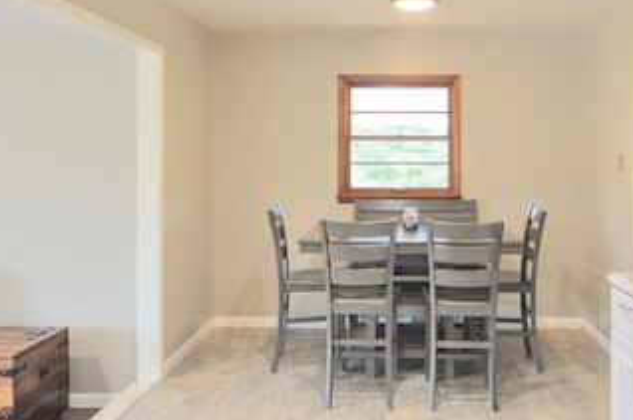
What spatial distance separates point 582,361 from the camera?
3.99 meters

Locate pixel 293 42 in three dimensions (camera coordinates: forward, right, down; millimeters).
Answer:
(4945, -175, -1391)

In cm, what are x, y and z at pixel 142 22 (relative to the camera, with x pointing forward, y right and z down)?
(369, -102, -113)

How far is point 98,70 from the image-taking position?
4.42m

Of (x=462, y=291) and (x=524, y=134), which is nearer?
(x=462, y=291)

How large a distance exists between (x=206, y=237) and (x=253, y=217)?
40cm

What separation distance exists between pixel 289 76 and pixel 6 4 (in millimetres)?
2017

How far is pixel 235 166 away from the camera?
5.11m

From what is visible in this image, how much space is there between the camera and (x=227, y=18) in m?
4.48

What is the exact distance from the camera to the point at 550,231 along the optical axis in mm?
4774

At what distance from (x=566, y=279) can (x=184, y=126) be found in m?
3.24

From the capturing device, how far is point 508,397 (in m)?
3.50

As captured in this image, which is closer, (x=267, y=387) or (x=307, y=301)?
(x=267, y=387)

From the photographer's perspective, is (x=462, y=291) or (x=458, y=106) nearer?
(x=462, y=291)

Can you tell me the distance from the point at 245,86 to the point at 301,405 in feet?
8.66

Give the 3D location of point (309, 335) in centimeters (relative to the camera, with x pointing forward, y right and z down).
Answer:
(492, -3, 98)

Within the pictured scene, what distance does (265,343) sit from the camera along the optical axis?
4768 mm

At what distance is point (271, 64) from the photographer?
4992 mm

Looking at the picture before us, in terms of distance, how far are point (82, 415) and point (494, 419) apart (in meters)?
2.80

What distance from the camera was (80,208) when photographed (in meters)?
4.51

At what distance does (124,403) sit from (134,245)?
3.76ft
